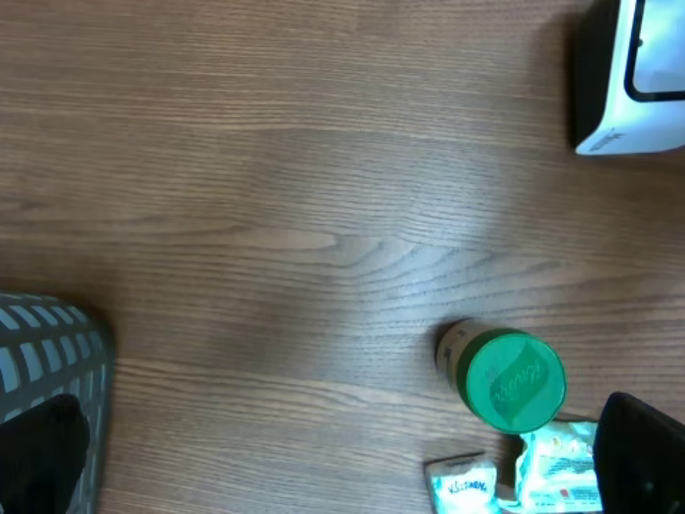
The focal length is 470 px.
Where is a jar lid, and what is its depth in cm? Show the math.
Position in the image: (513, 380)
Edge pixels: (484, 344), (546, 422)
Apparent span = sqrt((546 - 484)^2 + (422 - 344)^2) = 100 px
Real span ≈ 6.5 cm
Distance from the camera = focal length * real span / apparent span = 470 * 6.5 / 100 = 30.6 cm
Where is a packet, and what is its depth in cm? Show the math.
Position in the image: (461, 476)
Edge pixels: (429, 487), (493, 483)
Apparent span = sqrt((493 - 429)^2 + (487 - 483)^2) = 64 px
Real span ≈ 4.8 cm
Distance from the camera = focal length * real span / apparent span = 470 * 4.8 / 64 = 35.2 cm
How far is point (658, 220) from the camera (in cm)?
37.8
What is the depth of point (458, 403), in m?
0.382
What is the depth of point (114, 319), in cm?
39.2
